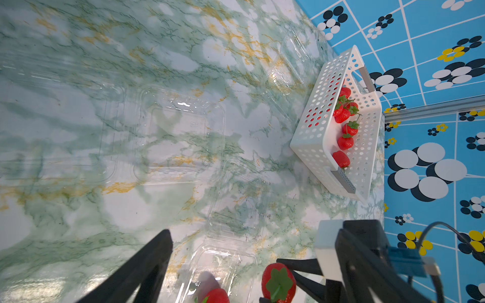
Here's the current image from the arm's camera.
> Sideways, where's the basket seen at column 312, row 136 compared to the fingertips?
right by 115 mm
> How far off is the held strawberry from the hand's fingertips?
131 mm
> Looking down the gripper's axis, how far ahead of the tips is the basket?
223 mm
